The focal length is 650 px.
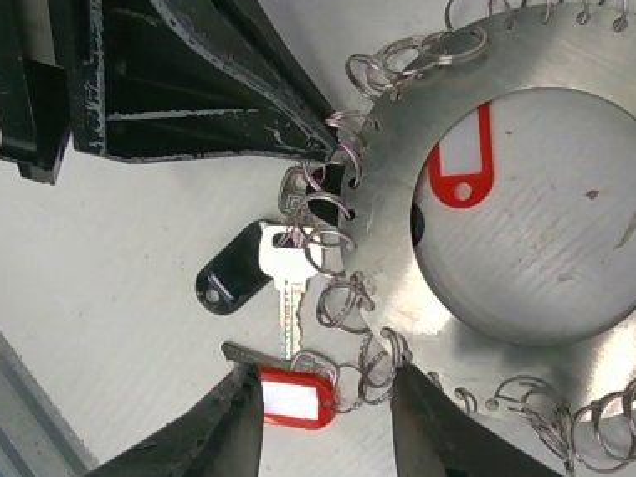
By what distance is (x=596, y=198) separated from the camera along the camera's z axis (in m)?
0.216

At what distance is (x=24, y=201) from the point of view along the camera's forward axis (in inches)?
12.53

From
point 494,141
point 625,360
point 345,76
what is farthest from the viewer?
point 345,76

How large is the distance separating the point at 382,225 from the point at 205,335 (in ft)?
0.298

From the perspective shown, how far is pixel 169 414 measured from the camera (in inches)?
11.07

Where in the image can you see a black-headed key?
(235, 275)

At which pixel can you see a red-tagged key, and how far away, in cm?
[295, 397], 25.2 cm

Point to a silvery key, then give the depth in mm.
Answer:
(285, 297), 260 mm

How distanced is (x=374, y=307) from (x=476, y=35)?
0.103 meters

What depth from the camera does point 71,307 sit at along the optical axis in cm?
30.5

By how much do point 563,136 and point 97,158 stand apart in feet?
0.653

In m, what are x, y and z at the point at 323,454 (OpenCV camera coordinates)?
(0.002, 0.086, 0.252)

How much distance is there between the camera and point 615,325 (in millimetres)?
211

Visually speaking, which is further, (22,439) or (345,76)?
(22,439)

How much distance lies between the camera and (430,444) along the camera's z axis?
0.093 m

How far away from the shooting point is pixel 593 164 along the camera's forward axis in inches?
8.52

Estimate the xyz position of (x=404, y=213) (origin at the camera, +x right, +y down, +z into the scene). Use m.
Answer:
(0.032, -0.009, 0.241)

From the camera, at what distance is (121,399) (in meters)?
0.292

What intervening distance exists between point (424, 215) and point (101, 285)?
15.3 cm

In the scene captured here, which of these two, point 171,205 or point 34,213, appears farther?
point 34,213
